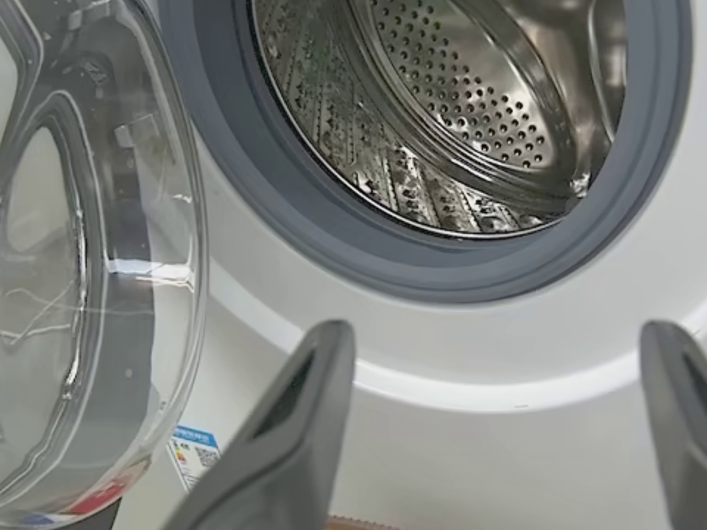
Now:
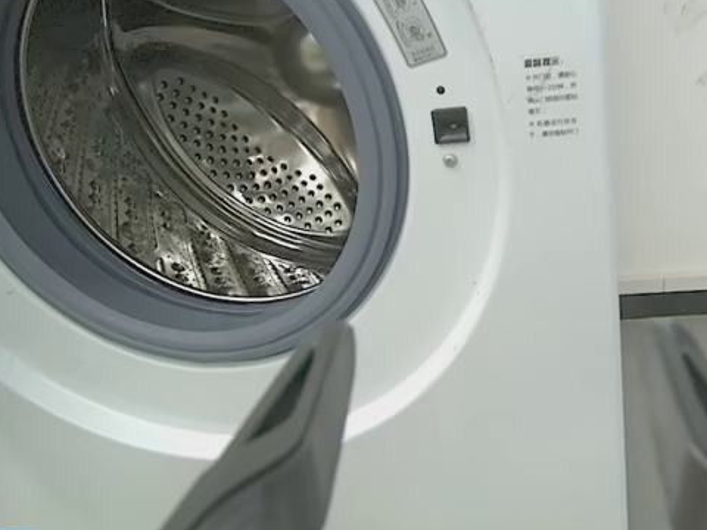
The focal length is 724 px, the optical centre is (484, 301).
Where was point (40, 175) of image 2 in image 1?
[259, 72]
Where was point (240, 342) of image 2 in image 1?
[440, 282]
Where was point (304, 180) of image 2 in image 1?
[509, 107]
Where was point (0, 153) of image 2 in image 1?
[224, 43]
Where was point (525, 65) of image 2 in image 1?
out of view
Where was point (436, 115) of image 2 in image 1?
out of view
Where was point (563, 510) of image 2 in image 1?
out of view
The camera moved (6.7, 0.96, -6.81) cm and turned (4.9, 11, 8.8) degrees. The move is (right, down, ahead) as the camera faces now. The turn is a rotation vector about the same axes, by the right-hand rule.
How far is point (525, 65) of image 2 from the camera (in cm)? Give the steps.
In image 1: out of view, so can't triangulate
Estimated depth ≈ 41.3 cm
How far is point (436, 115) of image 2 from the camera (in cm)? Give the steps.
In image 1: out of view, so can't triangulate
Estimated depth ≈ 45.1 cm
